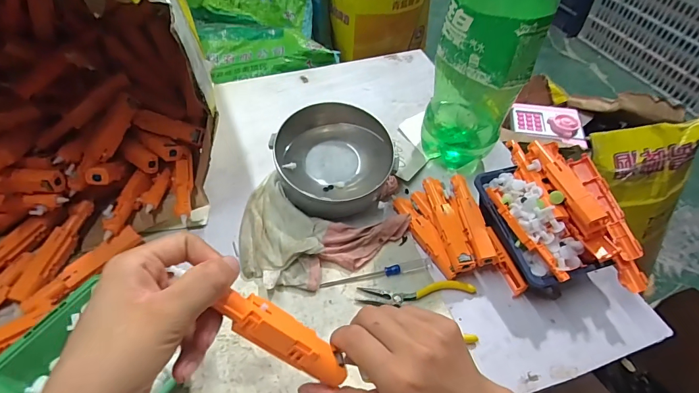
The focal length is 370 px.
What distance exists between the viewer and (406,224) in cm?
45.1

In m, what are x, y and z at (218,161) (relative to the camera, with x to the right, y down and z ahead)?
(-0.186, -0.050, 0.528)

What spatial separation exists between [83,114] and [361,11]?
0.807m

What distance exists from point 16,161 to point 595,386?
0.927m

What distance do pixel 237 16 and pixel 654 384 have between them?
1347 mm

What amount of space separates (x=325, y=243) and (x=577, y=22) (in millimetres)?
1903

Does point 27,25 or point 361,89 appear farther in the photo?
point 361,89

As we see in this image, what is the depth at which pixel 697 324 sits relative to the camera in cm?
79.0

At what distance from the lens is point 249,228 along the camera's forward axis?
44.4cm

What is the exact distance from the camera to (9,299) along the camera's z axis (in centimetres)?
37.2

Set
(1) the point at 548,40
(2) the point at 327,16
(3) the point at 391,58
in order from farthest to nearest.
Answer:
(1) the point at 548,40
(2) the point at 327,16
(3) the point at 391,58

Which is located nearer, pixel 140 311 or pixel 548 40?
pixel 140 311

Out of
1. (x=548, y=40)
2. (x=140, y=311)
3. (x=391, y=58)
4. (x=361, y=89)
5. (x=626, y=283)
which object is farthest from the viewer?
(x=548, y=40)

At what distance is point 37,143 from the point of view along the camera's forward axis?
1.341 ft

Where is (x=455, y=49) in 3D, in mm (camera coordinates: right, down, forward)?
(118, -163, 413)

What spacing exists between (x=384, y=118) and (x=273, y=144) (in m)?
0.222

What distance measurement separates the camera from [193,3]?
33.33 inches

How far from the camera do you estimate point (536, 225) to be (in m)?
0.390

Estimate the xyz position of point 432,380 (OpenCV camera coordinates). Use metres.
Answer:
(0.050, 0.112, 0.226)

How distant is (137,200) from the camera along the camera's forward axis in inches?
16.99

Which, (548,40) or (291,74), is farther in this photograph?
(548,40)

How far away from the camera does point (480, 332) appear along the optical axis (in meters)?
0.384

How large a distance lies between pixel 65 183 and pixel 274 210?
224mm
